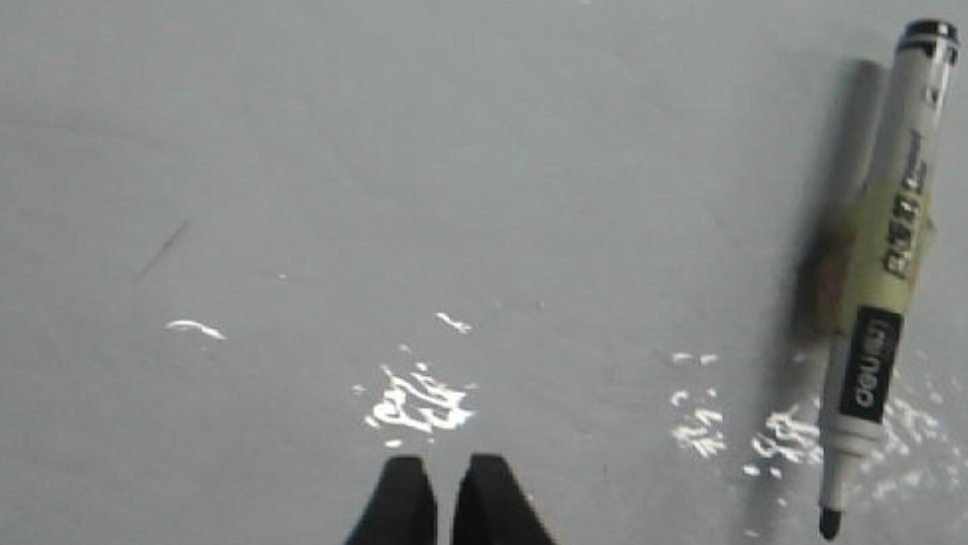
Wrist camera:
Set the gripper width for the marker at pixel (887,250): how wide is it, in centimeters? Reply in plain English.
The physical width of the marker at pixel (887,250) comes out to 1.6 cm.
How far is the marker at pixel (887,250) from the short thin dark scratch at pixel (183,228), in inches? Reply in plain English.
As the crow flies, the marker at pixel (887,250) to the short thin dark scratch at pixel (183,228) is 6.7 in.
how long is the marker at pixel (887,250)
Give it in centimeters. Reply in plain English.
In real life, the marker at pixel (887,250) is about 13.3 cm long.
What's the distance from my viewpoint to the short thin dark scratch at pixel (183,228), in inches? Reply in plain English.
Relative to the camera, the short thin dark scratch at pixel (183,228) sits at a depth of 8.8 in.
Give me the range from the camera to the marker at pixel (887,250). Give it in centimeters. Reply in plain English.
The marker at pixel (887,250) is at a depth of 24.1 cm.
